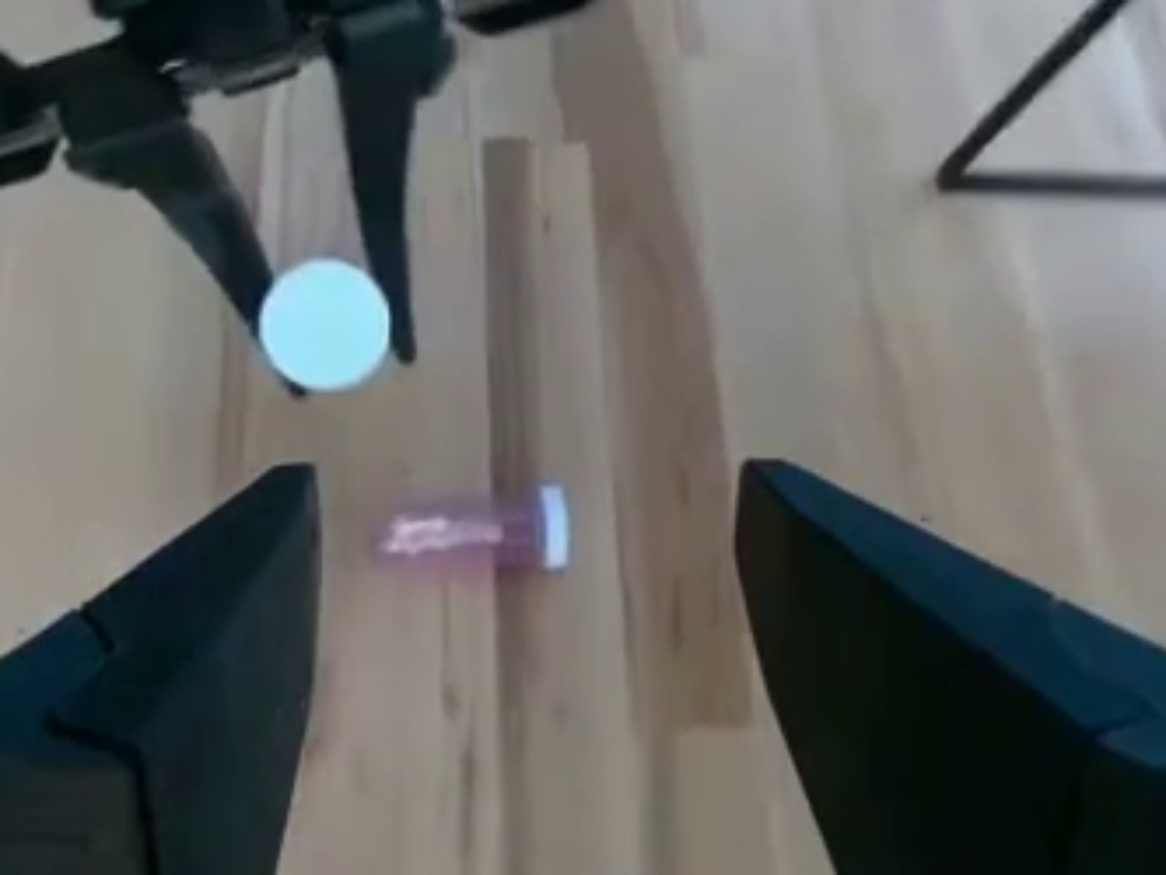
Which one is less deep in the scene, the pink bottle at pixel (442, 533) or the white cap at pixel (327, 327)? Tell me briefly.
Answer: Looks like the white cap.
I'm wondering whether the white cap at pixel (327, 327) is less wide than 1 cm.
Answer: no
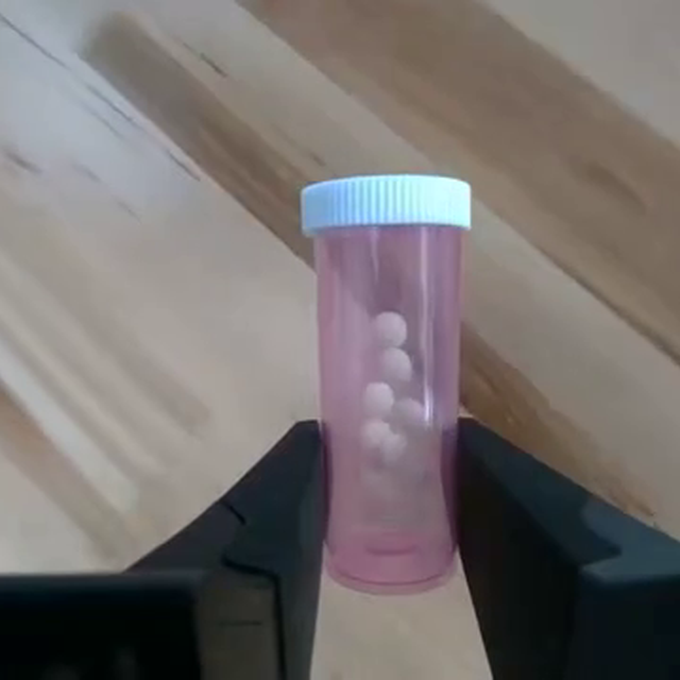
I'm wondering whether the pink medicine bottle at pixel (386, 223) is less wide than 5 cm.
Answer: yes
